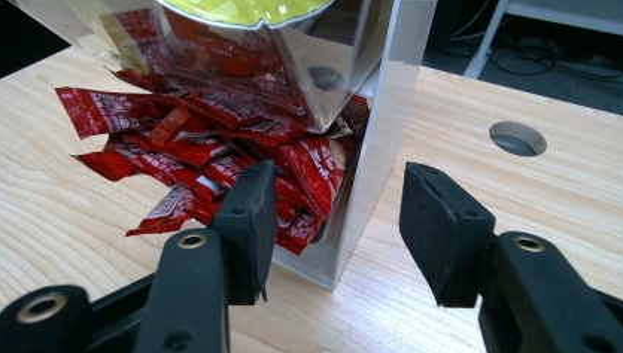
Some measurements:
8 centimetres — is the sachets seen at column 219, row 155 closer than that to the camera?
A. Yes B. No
B
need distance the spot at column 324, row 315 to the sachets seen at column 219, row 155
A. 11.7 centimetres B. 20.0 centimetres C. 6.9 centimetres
A
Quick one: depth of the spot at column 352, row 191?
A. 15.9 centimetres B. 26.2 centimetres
A
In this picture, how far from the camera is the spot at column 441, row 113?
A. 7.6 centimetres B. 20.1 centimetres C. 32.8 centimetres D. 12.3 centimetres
C
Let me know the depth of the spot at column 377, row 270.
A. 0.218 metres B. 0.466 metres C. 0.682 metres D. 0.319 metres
A
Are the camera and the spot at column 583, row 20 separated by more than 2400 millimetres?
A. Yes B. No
B
